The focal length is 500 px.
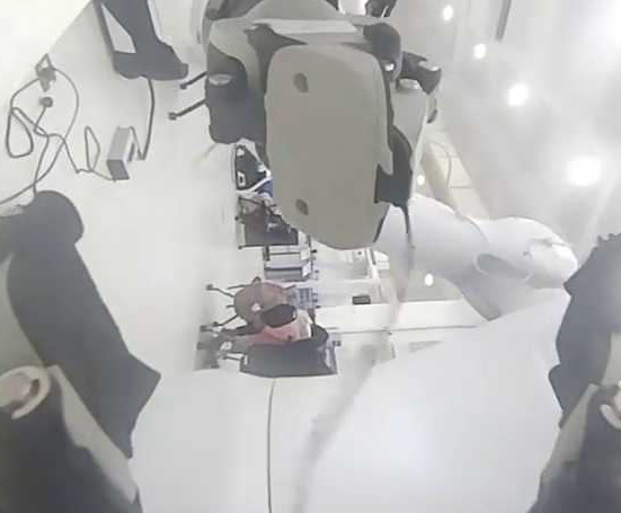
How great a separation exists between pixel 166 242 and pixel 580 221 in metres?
3.526

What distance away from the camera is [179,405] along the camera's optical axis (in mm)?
479

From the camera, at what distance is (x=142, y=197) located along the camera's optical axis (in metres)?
2.901

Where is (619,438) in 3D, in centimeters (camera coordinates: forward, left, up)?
(7.4, -4.6, -2.7)

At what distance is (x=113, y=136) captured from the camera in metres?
2.518

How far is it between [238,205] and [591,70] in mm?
3547

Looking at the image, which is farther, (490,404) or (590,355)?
(490,404)

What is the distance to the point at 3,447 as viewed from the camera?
7.1 cm

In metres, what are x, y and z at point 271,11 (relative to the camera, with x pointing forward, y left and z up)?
(0.200, 0.015, 0.100)

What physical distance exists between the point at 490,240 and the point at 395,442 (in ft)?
0.998

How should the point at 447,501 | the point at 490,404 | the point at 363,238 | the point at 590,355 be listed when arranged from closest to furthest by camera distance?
the point at 590,355 < the point at 363,238 < the point at 447,501 < the point at 490,404

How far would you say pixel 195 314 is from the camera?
13.164ft

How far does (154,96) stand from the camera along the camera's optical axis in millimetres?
3063

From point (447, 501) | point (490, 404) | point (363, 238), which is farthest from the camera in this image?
point (490, 404)

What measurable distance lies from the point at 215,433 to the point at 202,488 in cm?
4.9

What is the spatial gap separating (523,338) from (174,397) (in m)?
0.340

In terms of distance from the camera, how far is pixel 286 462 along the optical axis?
432 mm

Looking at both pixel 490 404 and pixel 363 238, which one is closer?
pixel 363 238

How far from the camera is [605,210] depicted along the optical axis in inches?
160.10

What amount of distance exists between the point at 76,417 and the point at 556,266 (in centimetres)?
61.7

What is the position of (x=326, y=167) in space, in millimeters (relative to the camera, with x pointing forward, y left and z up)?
(139, -5, 26)

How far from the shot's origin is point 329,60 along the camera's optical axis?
124mm
